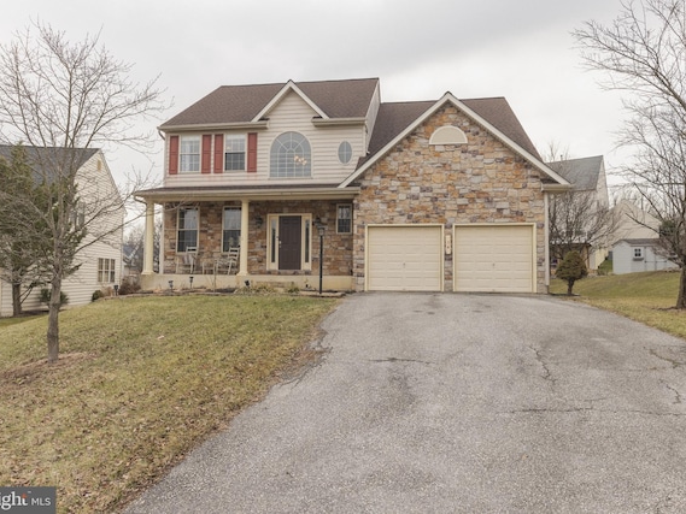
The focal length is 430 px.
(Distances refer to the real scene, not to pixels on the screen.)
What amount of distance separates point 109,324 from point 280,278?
237 inches

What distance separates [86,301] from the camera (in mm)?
23064

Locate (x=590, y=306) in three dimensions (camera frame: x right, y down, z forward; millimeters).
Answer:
(6413, 1279, 11023)

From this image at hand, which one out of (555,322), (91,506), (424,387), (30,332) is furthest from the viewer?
(30,332)

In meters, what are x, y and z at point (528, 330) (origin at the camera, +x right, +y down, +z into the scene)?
(3.44, 1.36, 7.91)

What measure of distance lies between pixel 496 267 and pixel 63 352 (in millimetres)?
11488

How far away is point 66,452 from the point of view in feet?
14.8

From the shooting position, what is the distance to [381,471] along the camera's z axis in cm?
369

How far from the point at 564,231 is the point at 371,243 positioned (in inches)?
587

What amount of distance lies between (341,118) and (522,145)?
21.4ft

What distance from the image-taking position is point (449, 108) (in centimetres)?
1399

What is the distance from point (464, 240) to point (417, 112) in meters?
7.82

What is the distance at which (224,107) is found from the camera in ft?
59.4

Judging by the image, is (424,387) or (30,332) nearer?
(424,387)

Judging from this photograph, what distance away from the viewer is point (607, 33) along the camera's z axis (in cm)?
1179

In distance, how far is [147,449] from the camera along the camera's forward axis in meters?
4.39

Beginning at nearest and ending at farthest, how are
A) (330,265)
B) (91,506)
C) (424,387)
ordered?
(91,506) < (424,387) < (330,265)

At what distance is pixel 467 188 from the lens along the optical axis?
13.8 meters

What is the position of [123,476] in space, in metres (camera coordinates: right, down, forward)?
(-1.98, 1.98, 3.99)

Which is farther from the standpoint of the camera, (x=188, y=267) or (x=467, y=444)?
(x=188, y=267)

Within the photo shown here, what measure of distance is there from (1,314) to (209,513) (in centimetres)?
2091

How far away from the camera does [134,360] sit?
727 centimetres

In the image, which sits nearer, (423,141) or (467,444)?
(467,444)
